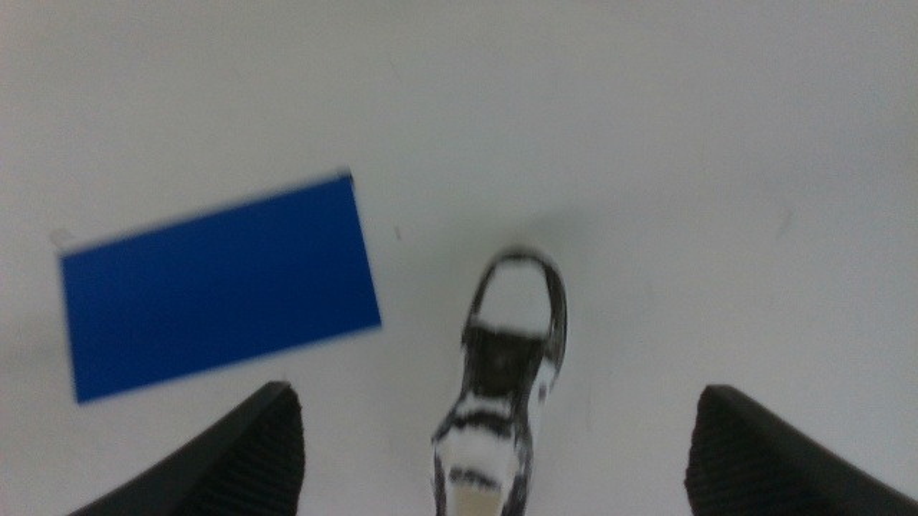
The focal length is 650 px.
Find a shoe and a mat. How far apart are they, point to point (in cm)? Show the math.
Shoe: at (502, 386), depth ~ 29.3 cm
Mat: at (215, 287), depth ~ 38.9 cm
Gap across the image ~ 16.9 cm
Depth gap = 38.9 - 29.3 = 9.6 cm
Total distance = sqrt(gap across the image**2 + depth gap**2) = sqrt(16.9**2 + 9.6**2) = 19.4 cm
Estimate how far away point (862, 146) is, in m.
0.337
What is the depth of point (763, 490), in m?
0.093
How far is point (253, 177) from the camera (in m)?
0.401
